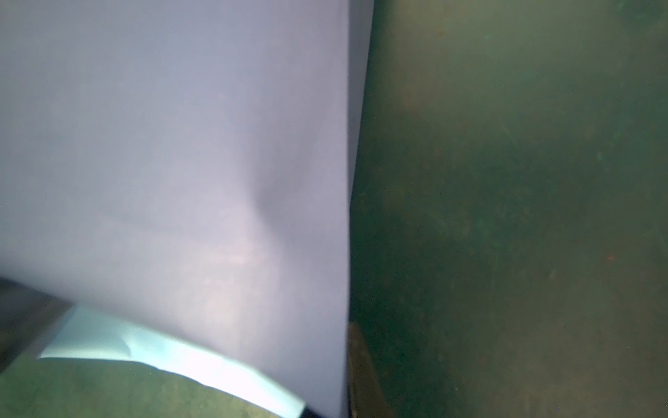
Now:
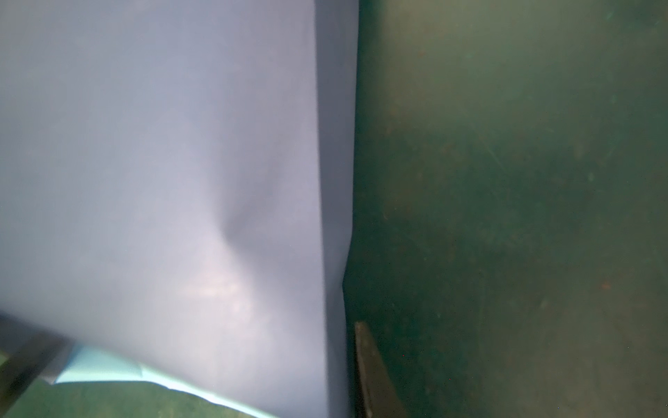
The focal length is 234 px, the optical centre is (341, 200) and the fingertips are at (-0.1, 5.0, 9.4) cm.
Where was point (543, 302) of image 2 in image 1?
[551, 273]
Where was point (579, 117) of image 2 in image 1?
[589, 101]
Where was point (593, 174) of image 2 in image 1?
[601, 154]
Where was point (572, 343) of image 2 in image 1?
[578, 311]
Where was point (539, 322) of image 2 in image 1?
[547, 291]
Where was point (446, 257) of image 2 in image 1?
[461, 230]
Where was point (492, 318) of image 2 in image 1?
[503, 288]
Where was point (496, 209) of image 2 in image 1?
[509, 185]
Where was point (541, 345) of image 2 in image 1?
[549, 312]
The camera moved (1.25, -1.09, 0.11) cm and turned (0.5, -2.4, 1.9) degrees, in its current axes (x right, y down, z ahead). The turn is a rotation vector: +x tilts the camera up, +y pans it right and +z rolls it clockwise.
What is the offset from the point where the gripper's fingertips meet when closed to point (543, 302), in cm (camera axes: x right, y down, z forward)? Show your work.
In image 1: (551, 273)
Lens distortion: small
With the camera's turn undone = (551, 273) rotated by (-0.5, 2.4, -1.9) degrees = (572, 271)
Disparity in y = 271 - 302 = -31 px
Pixels from centre = 271 - 200 = 71 px
Depth = (focal length × move down - pixels from centre × move ahead) / disparity = (234 × (-1.09) - 71 × 0.11) / (-31) = (-255.06 - 7.81) / (-31) = -262.87 / (-31) = 8.5 cm
Right of the camera ≈ 7.3 cm
Down from the camera ≈ 3.5 cm
Offset = (right, down, depth) - fingertips = (7.3, 3.5, 8.5) - (-0.1, 5.0, 9.4) = (7.4, -1.5, -0.9) cm
Between the fingers? no
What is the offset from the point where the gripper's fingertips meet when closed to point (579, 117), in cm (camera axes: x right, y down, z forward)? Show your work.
In image 1: (589, 101)
Lens distortion: small
With the camera's turn undone = (589, 101) rotated by (-0.5, 2.4, -1.9) degrees = (606, 90)
Disparity in x = 606 - 579 = 27 px
Pixels from centre = 606 - 341 = 265 px
Depth = (focal length × move right - pixels from centre × move ahead) / disparity = (234 × 1.25 - 265 × 0.11) / 27 = (292.5 - 29.15) / 27 = 263.35 / 27 = 9.8 cm
Right of the camera ≈ 10.0 cm
Down from the camera ≈ -3.2 cm
Offset = (right, down, depth) - fingertips = (10.0, -3.2, 9.8) - (-0.1, 5.0, 9.4) = (10.1, -8.2, 0.4) cm
Between the fingers? no
